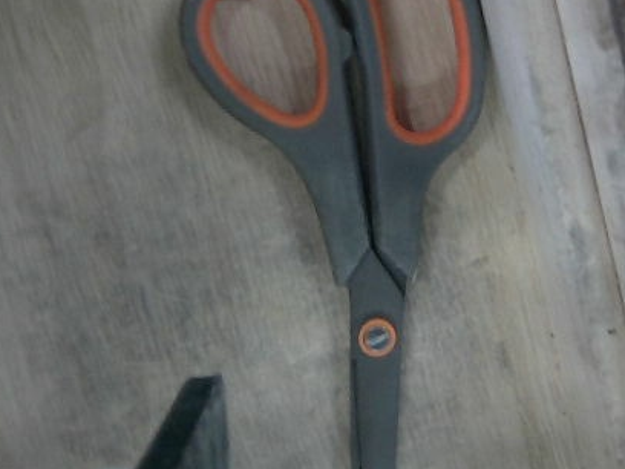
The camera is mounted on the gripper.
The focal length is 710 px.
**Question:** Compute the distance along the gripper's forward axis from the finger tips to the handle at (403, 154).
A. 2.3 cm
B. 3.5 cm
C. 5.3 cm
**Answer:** B.

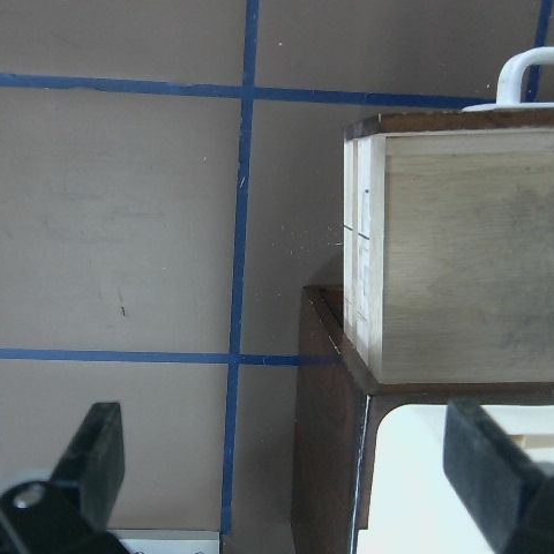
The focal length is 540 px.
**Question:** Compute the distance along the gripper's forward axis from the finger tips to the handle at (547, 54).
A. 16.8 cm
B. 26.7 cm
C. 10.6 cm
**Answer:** A.

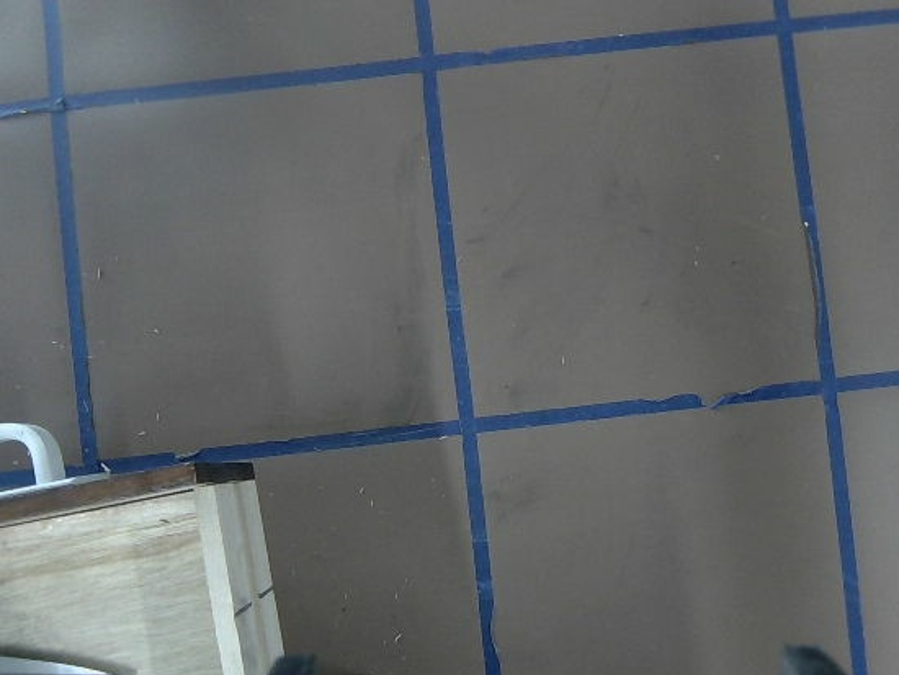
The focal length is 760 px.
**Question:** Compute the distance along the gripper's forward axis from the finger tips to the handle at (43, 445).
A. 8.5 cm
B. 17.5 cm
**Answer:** B.

